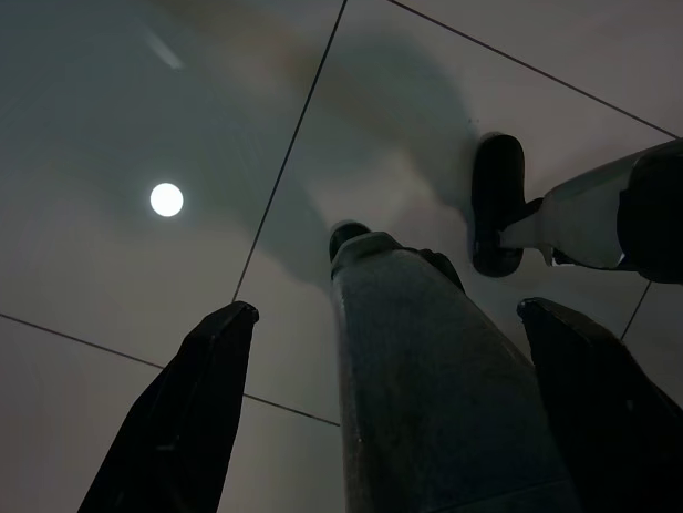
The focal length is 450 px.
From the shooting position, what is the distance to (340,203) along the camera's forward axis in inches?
24.65

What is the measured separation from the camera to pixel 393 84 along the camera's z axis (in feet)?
1.97

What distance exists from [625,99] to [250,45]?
0.53 metres

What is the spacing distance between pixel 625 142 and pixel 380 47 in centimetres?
38.6

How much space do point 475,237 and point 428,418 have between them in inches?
22.40

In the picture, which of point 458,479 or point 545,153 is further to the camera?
point 545,153

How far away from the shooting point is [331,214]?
2.062 feet

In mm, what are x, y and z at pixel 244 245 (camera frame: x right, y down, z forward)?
(-135, -15, 626)

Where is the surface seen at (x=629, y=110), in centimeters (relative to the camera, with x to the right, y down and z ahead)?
(41.8, -21.2, 63.8)

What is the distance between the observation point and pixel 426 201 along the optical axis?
2.090ft

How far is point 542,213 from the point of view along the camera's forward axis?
0.47 metres

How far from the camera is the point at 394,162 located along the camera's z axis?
622 mm

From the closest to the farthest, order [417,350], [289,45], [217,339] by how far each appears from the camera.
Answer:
[217,339]
[417,350]
[289,45]

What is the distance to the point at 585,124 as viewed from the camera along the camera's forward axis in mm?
635

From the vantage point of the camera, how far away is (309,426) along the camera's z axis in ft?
2.26

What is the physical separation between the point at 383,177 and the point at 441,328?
0.50m

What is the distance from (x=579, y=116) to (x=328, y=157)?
365 millimetres

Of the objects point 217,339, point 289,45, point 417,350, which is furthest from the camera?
point 289,45

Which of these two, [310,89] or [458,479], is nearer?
[458,479]

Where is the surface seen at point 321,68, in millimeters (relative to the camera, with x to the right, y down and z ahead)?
(-25, -249, 589)

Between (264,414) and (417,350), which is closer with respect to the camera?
(417,350)

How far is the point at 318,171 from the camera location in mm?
615

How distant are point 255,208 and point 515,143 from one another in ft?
1.21
